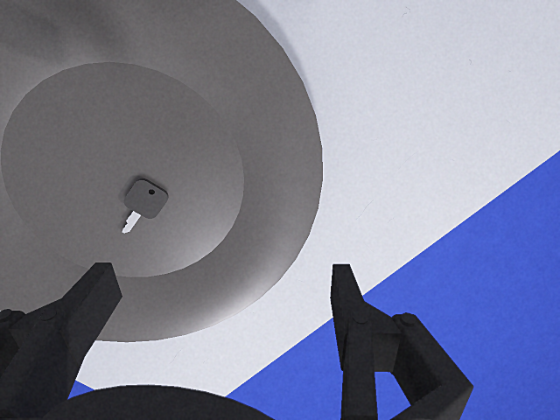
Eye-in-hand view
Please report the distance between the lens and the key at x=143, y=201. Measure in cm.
22.8 centimeters
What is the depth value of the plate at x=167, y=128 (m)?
0.215 meters
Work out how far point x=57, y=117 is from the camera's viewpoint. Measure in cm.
20.1 centimeters
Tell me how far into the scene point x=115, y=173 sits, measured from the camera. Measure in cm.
22.1 centimeters
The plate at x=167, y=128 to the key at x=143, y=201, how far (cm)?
5.3 centimeters
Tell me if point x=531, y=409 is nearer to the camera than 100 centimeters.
no
